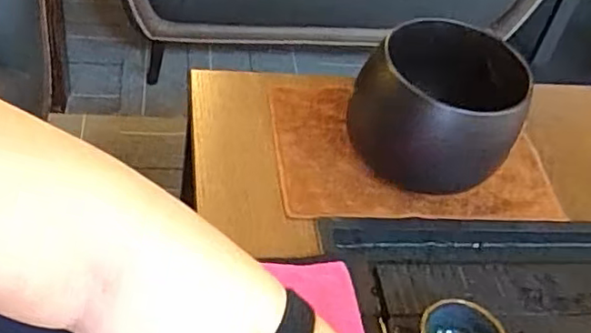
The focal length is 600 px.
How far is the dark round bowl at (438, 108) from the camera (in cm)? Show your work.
Endpoints: (347, 108), (529, 108)
True size ≈ 17.0 cm
Apparent size = 529 − 347 = 182 px
Distance = focal length × true size / apparent size = 600 × 17.0 / 182 = 56.0 cm
